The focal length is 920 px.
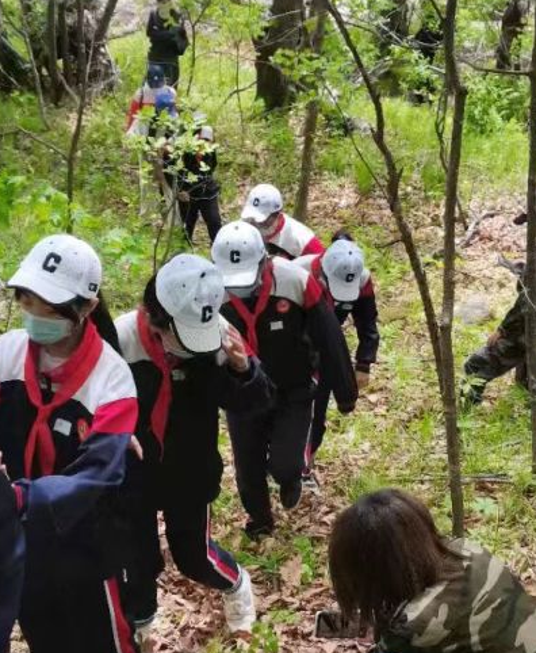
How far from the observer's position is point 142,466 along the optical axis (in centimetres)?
374

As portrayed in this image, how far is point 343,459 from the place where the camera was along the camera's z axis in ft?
20.3

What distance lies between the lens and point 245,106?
43.9ft

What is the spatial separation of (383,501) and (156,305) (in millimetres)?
1121

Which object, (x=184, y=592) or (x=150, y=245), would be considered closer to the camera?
(x=184, y=592)

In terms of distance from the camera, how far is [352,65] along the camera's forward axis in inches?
424

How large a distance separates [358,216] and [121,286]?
3.65 m

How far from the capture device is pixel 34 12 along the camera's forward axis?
1291cm

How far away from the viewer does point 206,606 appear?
461 centimetres

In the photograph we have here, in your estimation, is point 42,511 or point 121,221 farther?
point 121,221

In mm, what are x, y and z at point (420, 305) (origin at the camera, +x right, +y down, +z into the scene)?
(1447, -202, 8852)

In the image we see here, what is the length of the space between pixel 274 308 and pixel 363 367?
1.20 meters

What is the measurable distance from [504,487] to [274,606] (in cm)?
171

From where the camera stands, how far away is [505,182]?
11.6m

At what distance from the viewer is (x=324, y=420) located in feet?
18.3

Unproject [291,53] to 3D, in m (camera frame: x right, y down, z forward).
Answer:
(0.21, -2.46, 8.27)

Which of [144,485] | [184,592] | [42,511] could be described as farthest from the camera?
[184,592]

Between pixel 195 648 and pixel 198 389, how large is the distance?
4.40 ft

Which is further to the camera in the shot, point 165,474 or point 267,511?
point 267,511

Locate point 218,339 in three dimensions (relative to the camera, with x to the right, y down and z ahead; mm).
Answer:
(-188, 48, 3452)

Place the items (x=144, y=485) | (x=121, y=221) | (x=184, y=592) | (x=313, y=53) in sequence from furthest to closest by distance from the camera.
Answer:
(x=121, y=221)
(x=313, y=53)
(x=184, y=592)
(x=144, y=485)

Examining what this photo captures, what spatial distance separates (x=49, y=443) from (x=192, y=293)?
74 centimetres

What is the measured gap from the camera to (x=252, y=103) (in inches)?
523
